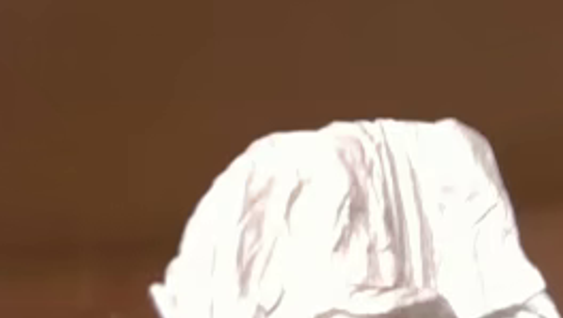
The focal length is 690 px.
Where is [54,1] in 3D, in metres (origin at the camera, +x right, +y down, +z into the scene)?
(-0.108, -0.074, 0.354)

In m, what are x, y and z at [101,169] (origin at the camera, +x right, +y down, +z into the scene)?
(-0.110, 0.008, 0.439)

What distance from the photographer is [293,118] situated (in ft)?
1.31

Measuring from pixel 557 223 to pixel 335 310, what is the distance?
344mm

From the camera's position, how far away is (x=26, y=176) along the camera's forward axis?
44.8cm

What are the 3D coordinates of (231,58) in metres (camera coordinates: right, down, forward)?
(-0.025, -0.051, 0.374)

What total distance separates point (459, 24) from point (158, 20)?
5.90 inches

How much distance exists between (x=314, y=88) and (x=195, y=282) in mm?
262

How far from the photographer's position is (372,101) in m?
0.39

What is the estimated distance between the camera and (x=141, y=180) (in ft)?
1.46

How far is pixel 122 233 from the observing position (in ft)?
1.59

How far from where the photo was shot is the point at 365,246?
0.431 ft

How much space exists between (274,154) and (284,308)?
1.29 inches

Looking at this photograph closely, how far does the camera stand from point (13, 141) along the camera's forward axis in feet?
1.40

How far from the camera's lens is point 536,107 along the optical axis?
1.272 feet

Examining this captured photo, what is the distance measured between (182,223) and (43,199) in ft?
0.29

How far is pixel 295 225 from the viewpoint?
13.7cm

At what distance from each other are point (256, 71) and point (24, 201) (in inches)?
7.54

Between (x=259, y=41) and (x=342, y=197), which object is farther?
(x=259, y=41)
